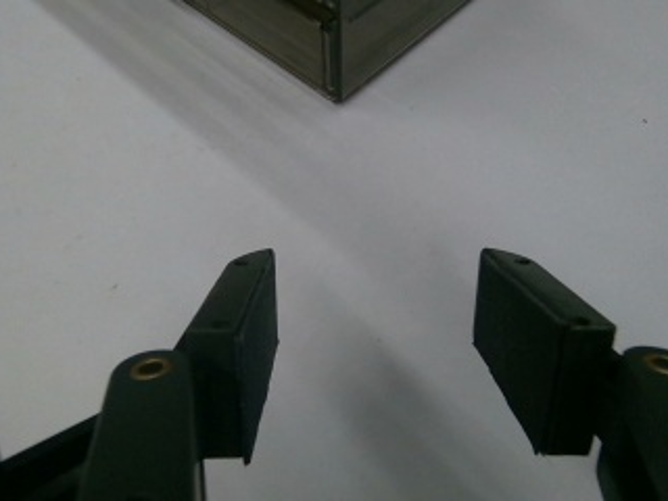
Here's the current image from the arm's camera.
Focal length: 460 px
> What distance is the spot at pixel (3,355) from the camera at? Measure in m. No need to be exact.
Depth: 0.14m.
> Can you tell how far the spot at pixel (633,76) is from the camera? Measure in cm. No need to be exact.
I'd say 19cm.
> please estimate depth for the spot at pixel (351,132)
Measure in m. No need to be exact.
0.18m or so.
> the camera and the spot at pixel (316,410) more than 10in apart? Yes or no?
no
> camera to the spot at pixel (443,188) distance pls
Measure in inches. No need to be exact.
The depth is 6in.
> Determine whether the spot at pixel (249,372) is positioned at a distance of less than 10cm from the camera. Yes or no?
yes
